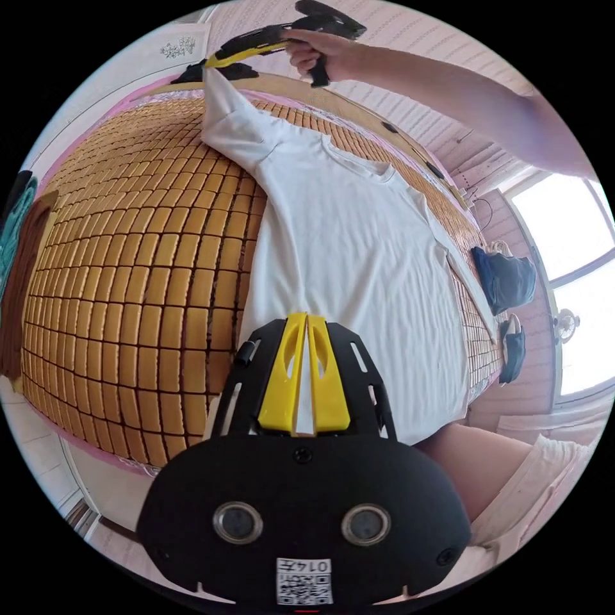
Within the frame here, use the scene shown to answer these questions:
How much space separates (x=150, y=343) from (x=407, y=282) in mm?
415

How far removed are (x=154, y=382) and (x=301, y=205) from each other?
1.024 ft

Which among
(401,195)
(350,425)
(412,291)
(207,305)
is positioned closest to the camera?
(350,425)

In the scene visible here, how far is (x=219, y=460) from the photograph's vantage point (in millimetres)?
42

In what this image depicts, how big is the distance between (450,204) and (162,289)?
1.25 m

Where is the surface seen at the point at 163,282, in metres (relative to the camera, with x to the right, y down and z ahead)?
(-0.167, -0.036, 0.164)

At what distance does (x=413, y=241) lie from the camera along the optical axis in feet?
1.26

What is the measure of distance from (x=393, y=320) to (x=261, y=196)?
291mm

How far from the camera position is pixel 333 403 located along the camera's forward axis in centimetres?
6.7

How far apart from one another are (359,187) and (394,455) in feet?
1.51

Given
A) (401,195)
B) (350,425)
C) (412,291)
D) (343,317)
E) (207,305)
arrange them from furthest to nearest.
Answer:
1. (401,195)
2. (412,291)
3. (343,317)
4. (207,305)
5. (350,425)

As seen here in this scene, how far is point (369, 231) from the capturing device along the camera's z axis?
1.031ft

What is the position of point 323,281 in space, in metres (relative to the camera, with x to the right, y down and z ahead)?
(0.018, -0.043, 0.243)

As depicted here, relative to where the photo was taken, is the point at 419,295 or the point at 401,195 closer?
the point at 419,295

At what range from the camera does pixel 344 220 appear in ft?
0.96

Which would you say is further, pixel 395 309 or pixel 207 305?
pixel 395 309

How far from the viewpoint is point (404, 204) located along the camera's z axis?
16.68 inches

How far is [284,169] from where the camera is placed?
10.56 inches

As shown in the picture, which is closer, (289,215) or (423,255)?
(289,215)

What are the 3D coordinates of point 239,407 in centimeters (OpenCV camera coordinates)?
(-2.8, 3.7, 6.3)

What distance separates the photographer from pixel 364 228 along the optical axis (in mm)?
312

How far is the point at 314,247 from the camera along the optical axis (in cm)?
25.1

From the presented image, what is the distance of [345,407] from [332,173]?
428mm
